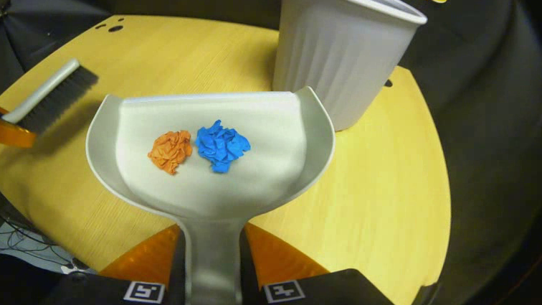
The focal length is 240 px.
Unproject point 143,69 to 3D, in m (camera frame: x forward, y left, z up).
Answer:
(0.372, 0.247, 0.184)

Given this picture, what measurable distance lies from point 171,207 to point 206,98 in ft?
0.367

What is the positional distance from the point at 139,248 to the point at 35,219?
10.35 inches

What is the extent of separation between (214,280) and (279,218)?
0.557ft

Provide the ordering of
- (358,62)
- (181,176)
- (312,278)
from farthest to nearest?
1. (358,62)
2. (181,176)
3. (312,278)

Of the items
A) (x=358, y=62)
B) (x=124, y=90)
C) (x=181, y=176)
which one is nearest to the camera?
(x=181, y=176)

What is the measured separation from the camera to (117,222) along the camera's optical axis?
8.54 inches

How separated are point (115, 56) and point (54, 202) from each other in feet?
1.278

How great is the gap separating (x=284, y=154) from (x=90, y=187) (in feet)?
0.826

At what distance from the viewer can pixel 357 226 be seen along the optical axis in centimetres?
26.9

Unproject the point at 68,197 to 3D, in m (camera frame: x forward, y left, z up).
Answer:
(0.211, 0.259, -0.082)

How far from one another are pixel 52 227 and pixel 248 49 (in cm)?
53.0

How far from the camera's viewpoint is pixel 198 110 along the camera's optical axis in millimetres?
191

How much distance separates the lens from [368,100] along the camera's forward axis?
0.954ft

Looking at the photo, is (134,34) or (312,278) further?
(134,34)

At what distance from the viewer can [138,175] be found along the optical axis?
0.514 ft

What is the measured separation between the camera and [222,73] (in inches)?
15.63

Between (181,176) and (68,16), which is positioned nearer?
(181,176)

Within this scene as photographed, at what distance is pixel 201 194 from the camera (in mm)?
161

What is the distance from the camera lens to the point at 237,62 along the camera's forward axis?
1.401 ft

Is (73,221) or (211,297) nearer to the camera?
(211,297)

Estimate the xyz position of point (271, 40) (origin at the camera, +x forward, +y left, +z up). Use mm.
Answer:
(503, -15, 307)

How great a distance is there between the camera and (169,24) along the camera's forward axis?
0.492m
